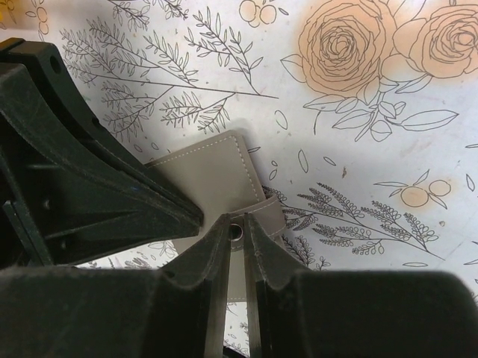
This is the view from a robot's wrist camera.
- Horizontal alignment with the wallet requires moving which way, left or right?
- left
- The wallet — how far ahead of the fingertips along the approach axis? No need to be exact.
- 30 mm
